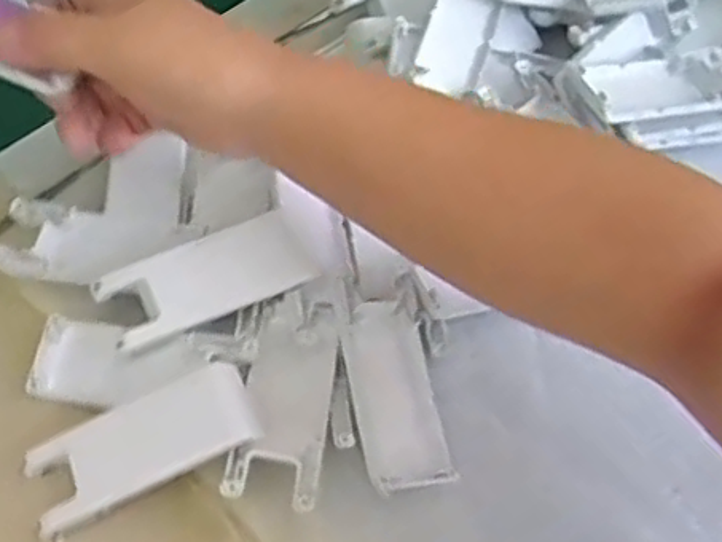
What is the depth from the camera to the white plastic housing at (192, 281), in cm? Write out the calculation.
Edge pixels: (119, 347), (318, 268)
True size across the view ≈ 9.9 cm
Apparent size = √((318 − 119)² + (347 − 268)²) = 214 px
Focal length ≈ 920 px
Distance from the camera = focal length × true size / apparent size = 920 × 9.9 / 214 = 42.6 cm
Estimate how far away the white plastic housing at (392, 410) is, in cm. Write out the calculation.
Edge pixels: (366, 303), (416, 488)
True size across the view ≈ 8.7 cm
Apparent size = √((416 − 366)² + (488 − 303)²) = 192 px
Distance from the camera = focal length × true size / apparent size = 920 × 8.7 / 192 = 41.7 cm
